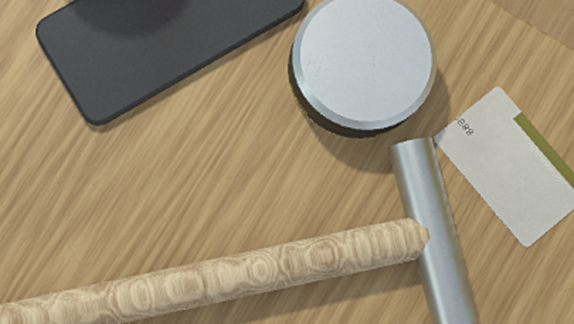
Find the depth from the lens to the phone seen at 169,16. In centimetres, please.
68 centimeters
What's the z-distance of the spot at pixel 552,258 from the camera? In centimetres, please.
69 centimeters
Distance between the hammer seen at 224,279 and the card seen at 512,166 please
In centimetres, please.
19 centimeters
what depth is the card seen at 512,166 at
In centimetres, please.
69 centimeters
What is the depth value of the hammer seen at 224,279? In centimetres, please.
64 centimeters
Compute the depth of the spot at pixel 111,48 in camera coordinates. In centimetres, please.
67 centimeters
